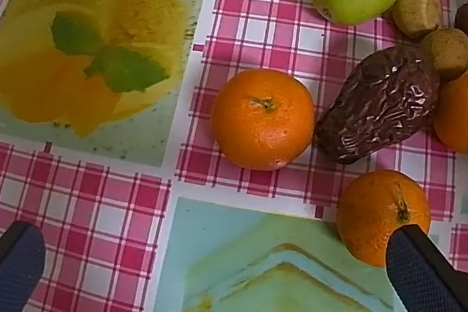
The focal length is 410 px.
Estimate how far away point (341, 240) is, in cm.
15.5
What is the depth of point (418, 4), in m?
0.169
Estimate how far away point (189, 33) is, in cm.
19.5
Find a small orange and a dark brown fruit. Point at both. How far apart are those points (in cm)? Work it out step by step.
Small orange: at (262, 111), depth ~ 14.5 cm
Dark brown fruit: at (385, 102), depth ~ 14.6 cm
Difference in the image plane ~ 4.8 cm
Depth difference = 14.6 - 14.5 = 0.1 cm
Straight-line distance = sqrt(difference in the image plane**2 + depth difference**2) = sqrt(4.8**2 + 0.1**2) = 4.8 cm
